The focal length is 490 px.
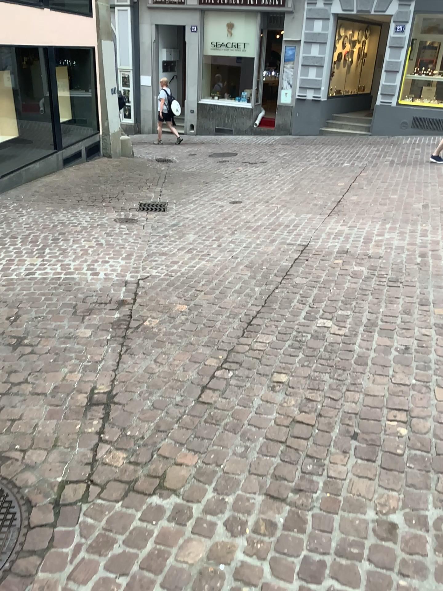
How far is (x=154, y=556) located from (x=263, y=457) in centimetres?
63

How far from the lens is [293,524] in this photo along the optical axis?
1791mm

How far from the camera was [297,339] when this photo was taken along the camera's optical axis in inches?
122

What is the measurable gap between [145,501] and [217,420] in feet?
1.86

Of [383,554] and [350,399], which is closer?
[383,554]

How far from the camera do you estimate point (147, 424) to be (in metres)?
2.39

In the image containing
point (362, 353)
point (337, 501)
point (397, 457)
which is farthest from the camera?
point (362, 353)

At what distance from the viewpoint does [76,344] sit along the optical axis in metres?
3.14

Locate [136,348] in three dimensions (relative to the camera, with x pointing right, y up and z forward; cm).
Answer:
(-53, -38, 310)

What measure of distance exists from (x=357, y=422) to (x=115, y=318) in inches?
74.0

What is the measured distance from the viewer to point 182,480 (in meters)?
2.04

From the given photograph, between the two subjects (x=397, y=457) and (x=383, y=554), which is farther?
(x=397, y=457)

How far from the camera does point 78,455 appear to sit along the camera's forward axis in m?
2.20

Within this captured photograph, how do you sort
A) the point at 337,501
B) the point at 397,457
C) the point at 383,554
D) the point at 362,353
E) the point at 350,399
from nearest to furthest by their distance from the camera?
the point at 383,554
the point at 337,501
the point at 397,457
the point at 350,399
the point at 362,353

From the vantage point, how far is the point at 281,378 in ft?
8.84

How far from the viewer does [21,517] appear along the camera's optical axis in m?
1.88

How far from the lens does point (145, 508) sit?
1908 mm

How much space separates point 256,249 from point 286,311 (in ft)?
4.59

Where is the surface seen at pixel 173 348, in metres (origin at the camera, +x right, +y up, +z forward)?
(-0.30, -0.37, 3.08)

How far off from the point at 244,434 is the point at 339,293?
1.79 metres

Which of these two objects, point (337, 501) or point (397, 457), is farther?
point (397, 457)

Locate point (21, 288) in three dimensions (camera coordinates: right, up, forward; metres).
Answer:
(-1.60, 0.00, 3.94)

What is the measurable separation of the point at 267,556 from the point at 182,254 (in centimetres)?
336
